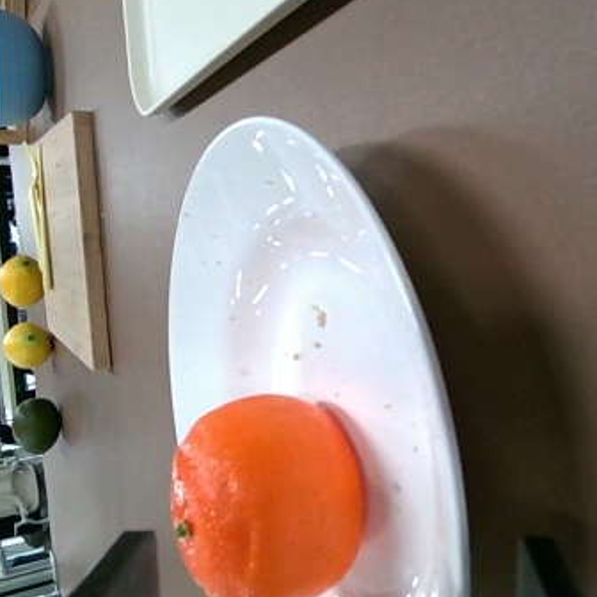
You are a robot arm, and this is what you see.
### move needed by the fingertips to reach the plate @ <295, 302>, gripper frame
(in mm)
Left by 25 mm / up by 48 mm / forward by 121 mm

### State the distance between the gripper fingertips and the orange @ <267, 491>. (in mm)
~62 mm

